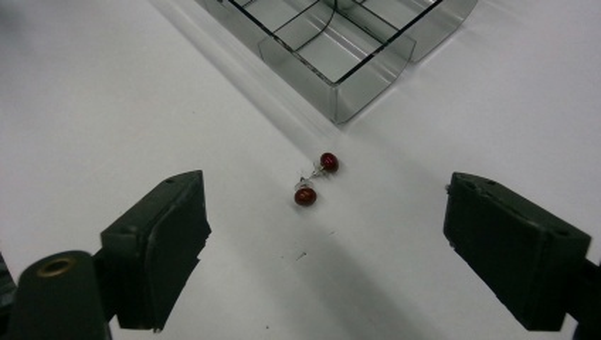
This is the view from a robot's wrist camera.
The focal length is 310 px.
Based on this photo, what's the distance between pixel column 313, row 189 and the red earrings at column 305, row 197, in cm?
1.0 centimetres
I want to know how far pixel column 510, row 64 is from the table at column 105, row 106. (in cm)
25.7 centimetres
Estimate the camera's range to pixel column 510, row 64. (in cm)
18.4 centimetres
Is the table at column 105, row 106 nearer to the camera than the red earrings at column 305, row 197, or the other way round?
the red earrings
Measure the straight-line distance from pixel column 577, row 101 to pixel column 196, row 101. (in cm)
22.3 centimetres
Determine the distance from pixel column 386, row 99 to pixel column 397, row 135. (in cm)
2.4 centimetres
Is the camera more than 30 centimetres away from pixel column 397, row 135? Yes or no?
no
